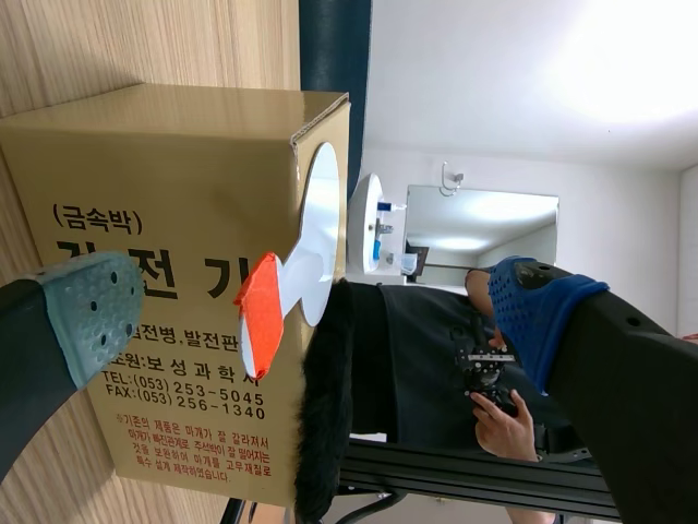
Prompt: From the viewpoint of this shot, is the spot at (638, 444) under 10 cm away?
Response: Yes

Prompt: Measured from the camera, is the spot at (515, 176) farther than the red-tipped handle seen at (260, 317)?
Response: Yes

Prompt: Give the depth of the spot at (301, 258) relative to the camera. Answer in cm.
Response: 14 cm

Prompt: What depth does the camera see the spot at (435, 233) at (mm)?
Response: 2941 mm

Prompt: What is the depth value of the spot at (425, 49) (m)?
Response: 1.64 m

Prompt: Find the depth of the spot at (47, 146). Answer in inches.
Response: 5 in

